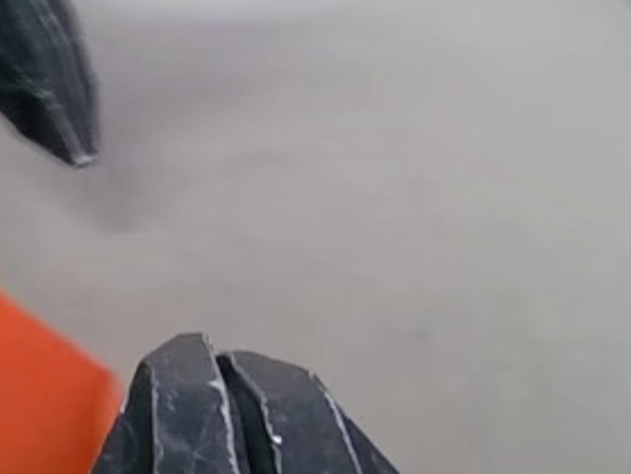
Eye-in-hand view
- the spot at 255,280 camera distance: 23 centimeters
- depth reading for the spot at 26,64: 21 centimeters
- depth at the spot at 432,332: 23 centimeters
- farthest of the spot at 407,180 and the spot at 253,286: the spot at 407,180
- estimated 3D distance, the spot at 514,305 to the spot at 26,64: 14 centimeters
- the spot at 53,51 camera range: 21 centimeters
